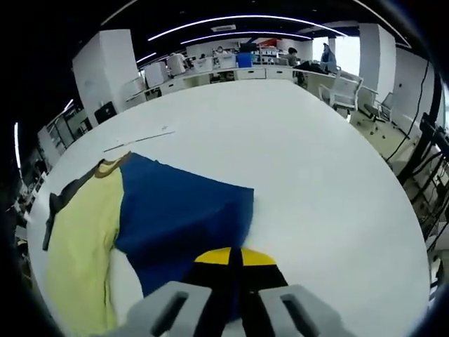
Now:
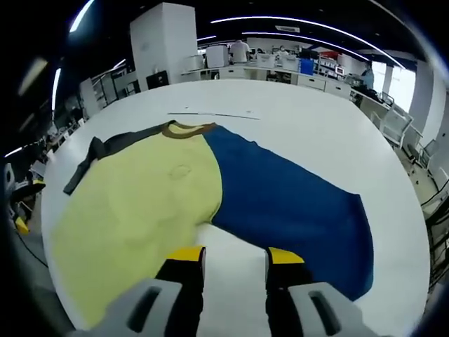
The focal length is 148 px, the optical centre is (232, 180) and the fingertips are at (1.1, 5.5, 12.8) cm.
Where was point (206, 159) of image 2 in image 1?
[118, 190]
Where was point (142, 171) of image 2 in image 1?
[82, 215]
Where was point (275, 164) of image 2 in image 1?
[171, 177]
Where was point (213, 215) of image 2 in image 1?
[116, 238]
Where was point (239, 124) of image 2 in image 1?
[152, 145]
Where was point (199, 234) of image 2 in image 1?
[113, 257]
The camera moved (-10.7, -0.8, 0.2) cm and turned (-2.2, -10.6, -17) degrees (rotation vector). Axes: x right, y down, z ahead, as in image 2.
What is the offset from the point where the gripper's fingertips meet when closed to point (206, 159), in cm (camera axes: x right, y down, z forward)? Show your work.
Same point in image 1: (118, 190)
Lens distortion: too large to triangulate
Depth by eye: about 22.2 cm
Right of the camera = (x - centre x) * depth / focal length = (206 - 232) * 22.2 / 148 = -3.9 cm
Down from the camera = (y - centre y) * depth / focal length = (159 - 180) * 22.2 / 148 = -3.1 cm
From the fingertips = (right, down, depth) - fingertips = (-3.9, -3.1, 22.2) - (1.1, 5.5, 12.8) = (-5.0, -8.6, 9.4) cm
If I closed now, would that point be between the fingertips? no
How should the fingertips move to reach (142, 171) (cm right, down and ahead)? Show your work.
Same point in image 1: (82, 215)
Lens distortion: too large to triangulate
Depth by eye: about 21.5 cm
Right of the camera: about -15.1 cm
Down from the camera: about -1.4 cm
From the fingertips = (right, down, depth) - fingertips = (-15.1, -1.4, 21.5) - (1.1, 5.5, 12.8) = (-16.2, -6.9, 8.7) cm
If I closed now, would that point be between the fingertips? no
